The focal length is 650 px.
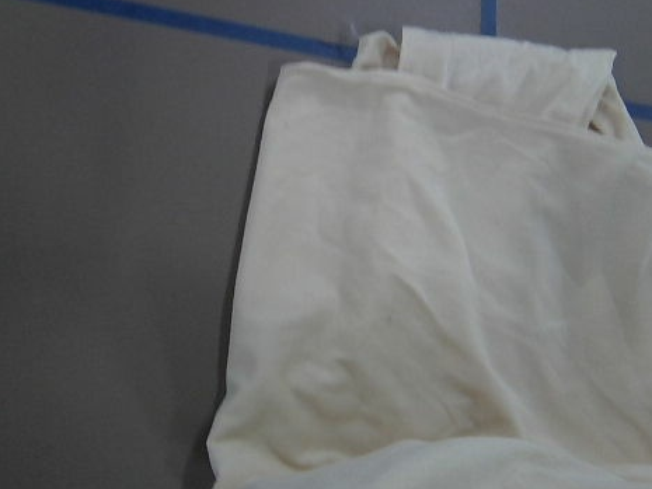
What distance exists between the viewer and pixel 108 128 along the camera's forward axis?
32.5 cm

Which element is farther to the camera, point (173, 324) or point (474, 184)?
point (474, 184)

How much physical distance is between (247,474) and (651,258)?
0.25 metres

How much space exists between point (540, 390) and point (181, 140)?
0.742ft

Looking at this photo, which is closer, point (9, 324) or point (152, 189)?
point (9, 324)

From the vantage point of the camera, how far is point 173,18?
0.34 m

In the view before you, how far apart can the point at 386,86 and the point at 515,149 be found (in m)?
0.08

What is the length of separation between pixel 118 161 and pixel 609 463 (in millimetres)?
293

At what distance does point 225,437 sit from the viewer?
1.001 feet

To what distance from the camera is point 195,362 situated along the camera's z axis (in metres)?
0.32

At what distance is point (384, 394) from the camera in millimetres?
324

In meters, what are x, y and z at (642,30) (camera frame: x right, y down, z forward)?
(0.201, -0.136, 0.415)

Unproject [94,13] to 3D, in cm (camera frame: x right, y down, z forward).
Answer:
(-12.2, -12.2, 33.4)

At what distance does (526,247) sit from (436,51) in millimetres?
121

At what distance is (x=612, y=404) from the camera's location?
0.35 meters

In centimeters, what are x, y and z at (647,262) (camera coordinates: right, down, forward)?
(17.9, 1.0, 37.2)

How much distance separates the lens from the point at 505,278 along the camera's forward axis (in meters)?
0.35

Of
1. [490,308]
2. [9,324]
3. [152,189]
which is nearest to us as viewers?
[9,324]

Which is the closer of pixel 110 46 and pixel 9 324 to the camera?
pixel 9 324

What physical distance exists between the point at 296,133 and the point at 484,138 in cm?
10.7

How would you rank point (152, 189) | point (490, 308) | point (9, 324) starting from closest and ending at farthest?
point (9, 324)
point (152, 189)
point (490, 308)

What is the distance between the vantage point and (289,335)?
0.32m

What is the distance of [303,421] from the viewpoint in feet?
1.03
